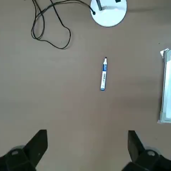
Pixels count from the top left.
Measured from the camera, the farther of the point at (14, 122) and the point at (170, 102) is the point at (14, 122).
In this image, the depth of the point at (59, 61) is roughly 58 cm.
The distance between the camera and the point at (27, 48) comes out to 59 cm.
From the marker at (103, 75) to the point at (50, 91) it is 24 cm.
